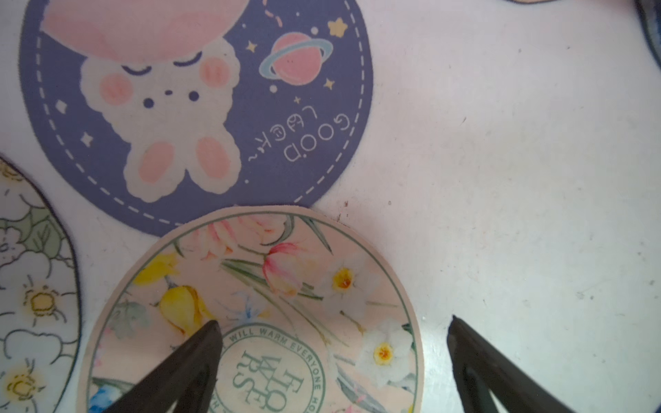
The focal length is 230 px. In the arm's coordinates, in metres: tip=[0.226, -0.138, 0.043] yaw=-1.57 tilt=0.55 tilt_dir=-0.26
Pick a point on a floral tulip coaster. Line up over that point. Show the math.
Floral tulip coaster: pixel (257, 278)
Where the gripper would land: (322, 303)
Offset right in the image ≈ -0.035 m
Offset up in the image ≈ 0.015 m
Image right, in the arm's axes = (cos(yaw), sin(yaw)) = (cos(-1.57), sin(-1.57)) = (0.001, -1.000)
Image up, in the arm's axes = (-sin(yaw), cos(yaw)) = (1.000, 0.001)
Move = offset right × image right + offset up × image up = -0.035 × (0.001, -1.000) + 0.015 × (1.000, 0.001) = (0.015, 0.035) m
Target = tip + move = (0.226, -0.138) + (0.015, 0.035) = (0.241, -0.103) m
Length of the move = √(0.015² + 0.035²) = 0.038 m
Lined up before moving (within 0.02 m)? 0.038 ≥ 0.02, so no
